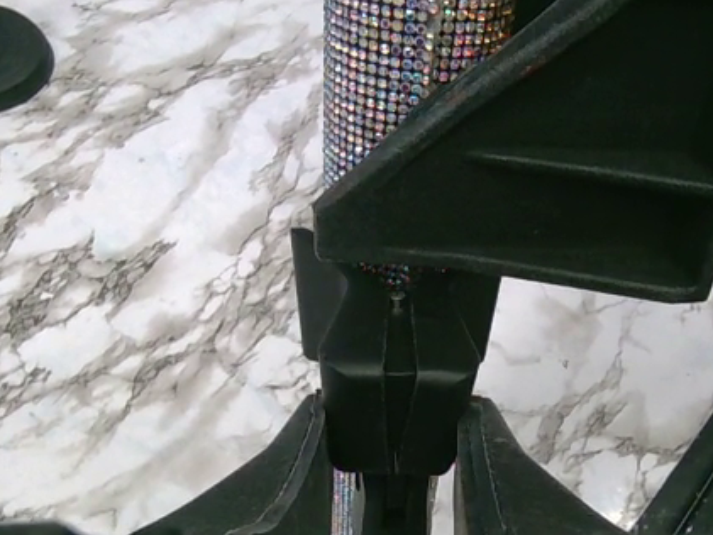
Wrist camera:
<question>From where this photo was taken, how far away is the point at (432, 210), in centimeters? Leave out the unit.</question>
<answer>13.3</answer>
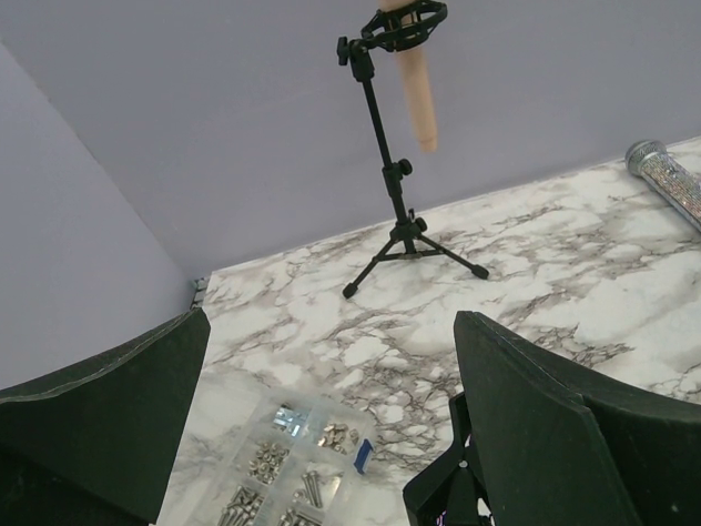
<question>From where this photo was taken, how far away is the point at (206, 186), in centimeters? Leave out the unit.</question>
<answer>68.3</answer>
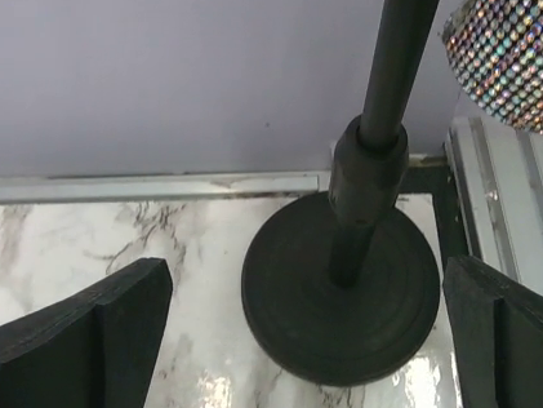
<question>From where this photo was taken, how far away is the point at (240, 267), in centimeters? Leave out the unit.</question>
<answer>29.3</answer>
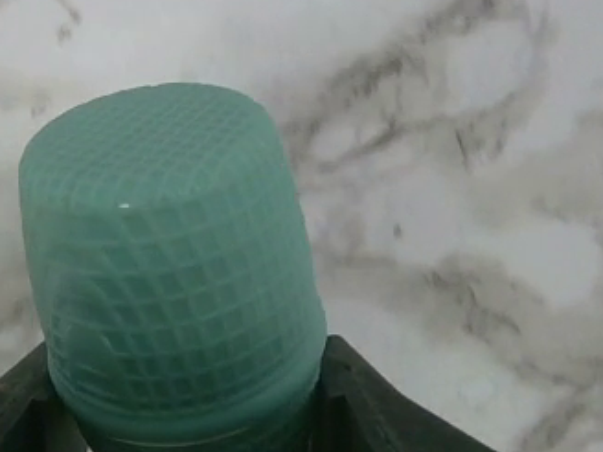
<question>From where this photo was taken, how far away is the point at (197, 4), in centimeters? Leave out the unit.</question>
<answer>21.7</answer>
